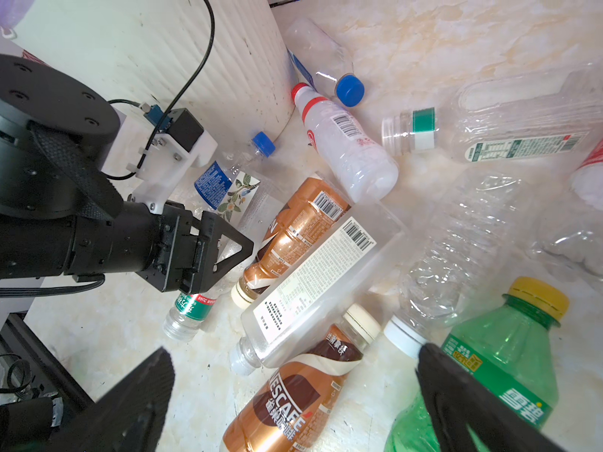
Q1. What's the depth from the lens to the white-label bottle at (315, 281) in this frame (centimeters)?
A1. 22.6 centimeters

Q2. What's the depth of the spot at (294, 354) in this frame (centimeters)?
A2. 23.4 centimeters

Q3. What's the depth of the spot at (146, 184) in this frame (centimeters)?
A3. 21.9 centimeters

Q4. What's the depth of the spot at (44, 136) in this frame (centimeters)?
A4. 11.2 centimeters

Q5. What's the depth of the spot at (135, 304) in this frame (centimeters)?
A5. 39.1 centimeters

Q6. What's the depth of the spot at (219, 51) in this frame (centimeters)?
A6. 24.8 centimeters

